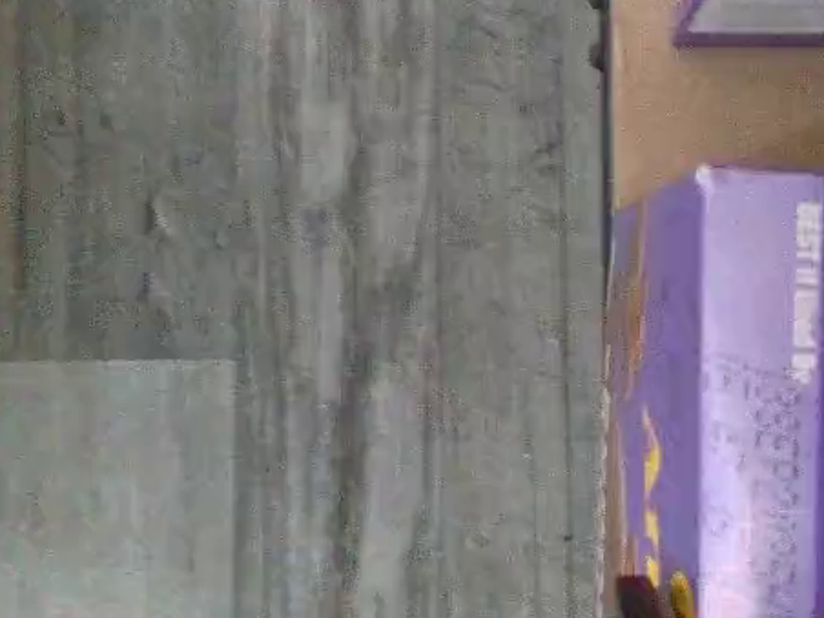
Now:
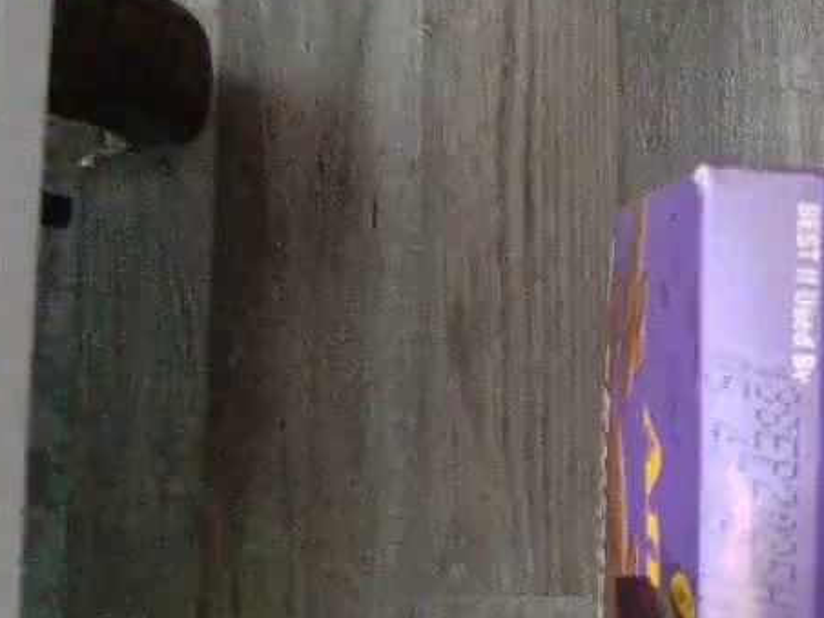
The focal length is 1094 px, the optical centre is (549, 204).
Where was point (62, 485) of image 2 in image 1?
out of view
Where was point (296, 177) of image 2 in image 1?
out of view
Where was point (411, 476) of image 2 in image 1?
out of view
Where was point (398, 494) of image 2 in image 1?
out of view
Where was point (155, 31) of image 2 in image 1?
out of view
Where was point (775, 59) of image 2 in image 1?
out of view
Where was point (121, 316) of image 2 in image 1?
out of view
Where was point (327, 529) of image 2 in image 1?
out of view
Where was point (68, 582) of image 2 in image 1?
out of view
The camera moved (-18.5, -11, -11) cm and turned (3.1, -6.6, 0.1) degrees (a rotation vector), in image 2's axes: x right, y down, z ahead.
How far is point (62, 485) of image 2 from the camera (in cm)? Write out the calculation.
Same point in image 1: out of view, so can't triangulate
Depth ≈ 57.1 cm
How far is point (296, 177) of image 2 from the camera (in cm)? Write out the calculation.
Same point in image 1: out of view, so can't triangulate
Depth ≈ 57.6 cm
